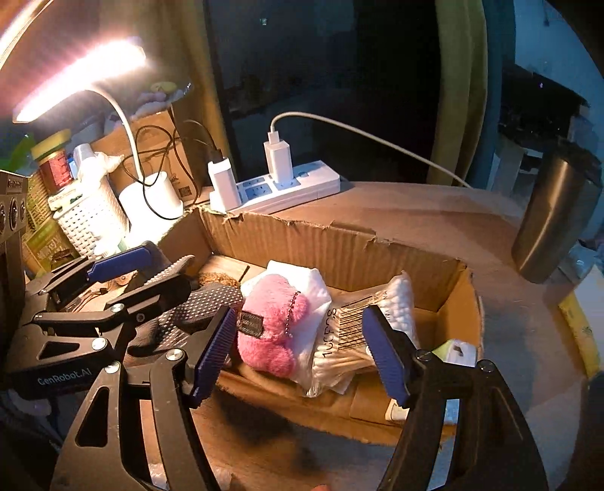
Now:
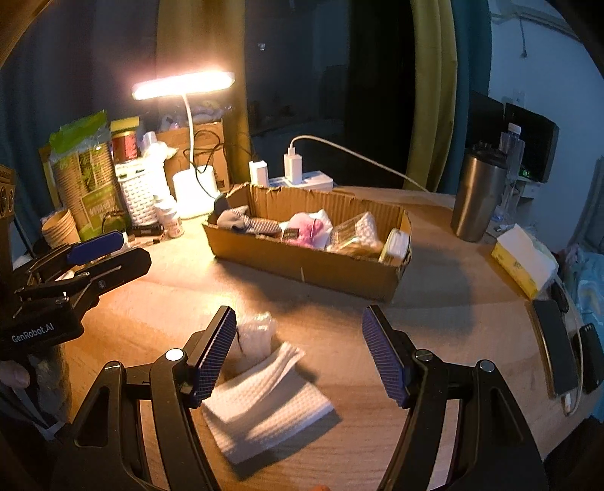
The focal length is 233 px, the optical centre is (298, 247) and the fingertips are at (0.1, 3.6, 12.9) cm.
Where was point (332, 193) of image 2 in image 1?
[332, 229]
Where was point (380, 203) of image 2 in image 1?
[422, 248]
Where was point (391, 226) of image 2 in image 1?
[439, 291]
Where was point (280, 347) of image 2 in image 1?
out of view
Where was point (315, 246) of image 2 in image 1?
[293, 350]
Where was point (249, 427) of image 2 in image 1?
out of view
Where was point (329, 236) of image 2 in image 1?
[323, 320]
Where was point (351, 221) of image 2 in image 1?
[367, 295]
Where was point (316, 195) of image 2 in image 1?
[303, 230]
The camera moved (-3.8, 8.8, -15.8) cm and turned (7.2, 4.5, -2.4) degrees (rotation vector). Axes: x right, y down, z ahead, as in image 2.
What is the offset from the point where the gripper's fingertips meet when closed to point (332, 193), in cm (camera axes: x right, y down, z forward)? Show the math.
Match in image 1: (332, 229)
Lens distortion: small
Corrected for the turn = (332, 229) rotated by (-7.2, -4.5, 2.4) degrees = (314, 259)
Shift in y = 259 − 193 = 66 px
Pixels from centre = 259 − 247 = 12 px
Depth = (focal length × move down − pixels from centre × move ahead) / shift = (233 × 8.8 − 12 × (-15.8)) / 66 = (2050.4 − (-189.6)) / 66 = 2240 / 66 = 33.9 cm
Right of the camera = (x − centre x) × depth / focal length = (332 − 298) × 33.9 / 233 = 4.9 cm
Down from the camera = (y − centre y) × depth / focal length = (193 − 247) × 33.9 / 233 = -7.9 cm
Offset = (right, down, depth) − fingertips = (4.9, -7.9, 33.9) − (0.1, 3.6, 12.9) = (4.8, -11.5, 21.0) cm
Between the fingers? no
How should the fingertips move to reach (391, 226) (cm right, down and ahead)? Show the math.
Match in image 1: (439, 291)
Lens distortion: large, but it mostly cancels out here
Corrected for the turn = (439, 291) rotated by (-7.2, -4.5, 2.4) degrees = (417, 325)
Shift in y = 325 − 226 = 99 px
Pixels from centre = 325 − 247 = 78 px
Depth = (focal length × move down − pixels from centre × move ahead) / shift = (233 × 8.8 − 78 × (-15.8)) / 99 = (2050.4 − (-1232.4)) / 99 = 3282.8 / 99 = 33.2 cm
Right of the camera ≈ 14.0 cm
Down from the camera ≈ -3.1 cm
Offset = (right, down, depth) − fingertips = (14.0, -3.1, 33.2) − (0.1, 3.6, 12.9) = (13.9, -6.7, 20.3) cm
Between the fingers? no
